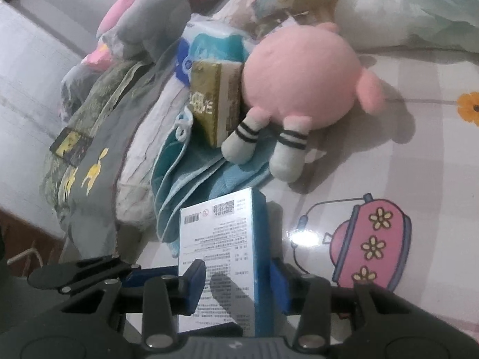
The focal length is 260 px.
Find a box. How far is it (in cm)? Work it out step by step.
Position in the image: (225, 232)
Opposite edges: (225, 195), (226, 322)
Size in pixels = sqrt((226 - 225)**2 + (322 - 195)**2) = 127 px
True size ~ 7.3 cm
Distance from the camera = focal length * true size / size in pixels = 260 * 7.3 / 127 = 14.9 cm
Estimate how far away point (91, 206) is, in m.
0.282
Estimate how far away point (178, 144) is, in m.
0.209
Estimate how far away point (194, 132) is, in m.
0.215
